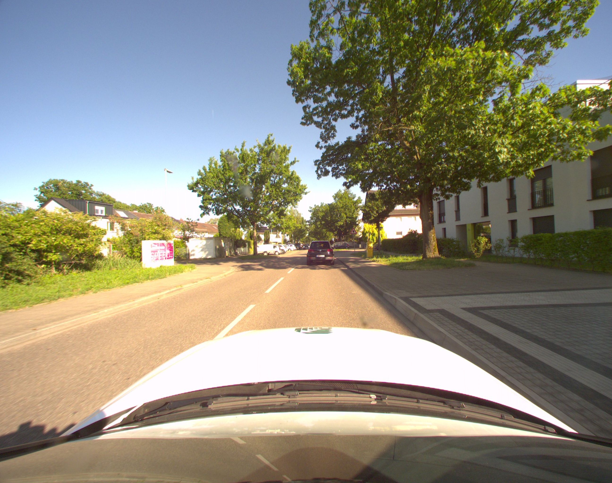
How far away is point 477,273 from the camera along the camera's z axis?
312 inches

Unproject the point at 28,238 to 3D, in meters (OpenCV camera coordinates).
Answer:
(-10.44, -0.08, 8.47)

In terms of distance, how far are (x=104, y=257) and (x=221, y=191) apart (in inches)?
553

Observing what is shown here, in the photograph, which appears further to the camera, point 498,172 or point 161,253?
point 161,253

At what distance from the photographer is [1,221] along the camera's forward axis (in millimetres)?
6839

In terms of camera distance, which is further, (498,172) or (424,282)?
(498,172)

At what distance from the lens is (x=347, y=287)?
737cm

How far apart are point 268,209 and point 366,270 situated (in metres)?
17.4

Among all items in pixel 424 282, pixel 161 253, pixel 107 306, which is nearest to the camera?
pixel 107 306

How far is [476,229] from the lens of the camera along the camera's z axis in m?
19.5

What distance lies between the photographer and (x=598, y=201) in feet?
36.2

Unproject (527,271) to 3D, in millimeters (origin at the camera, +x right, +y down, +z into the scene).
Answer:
(7382, 1050, 7777)

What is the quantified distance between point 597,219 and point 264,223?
25.3m

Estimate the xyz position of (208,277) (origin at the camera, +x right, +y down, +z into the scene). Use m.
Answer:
(-4.46, 1.62, 10.01)

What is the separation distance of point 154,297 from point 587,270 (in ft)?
44.1

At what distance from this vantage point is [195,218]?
24221 mm

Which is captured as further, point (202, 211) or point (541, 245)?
point (202, 211)

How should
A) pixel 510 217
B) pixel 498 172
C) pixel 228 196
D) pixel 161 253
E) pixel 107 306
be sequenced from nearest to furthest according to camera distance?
pixel 107 306 < pixel 498 172 < pixel 161 253 < pixel 510 217 < pixel 228 196

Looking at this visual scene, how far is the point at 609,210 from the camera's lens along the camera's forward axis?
425 inches

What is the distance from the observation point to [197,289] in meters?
7.89

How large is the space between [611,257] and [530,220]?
9.24 meters

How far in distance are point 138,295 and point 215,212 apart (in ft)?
69.0

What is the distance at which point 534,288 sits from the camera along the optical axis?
215 inches
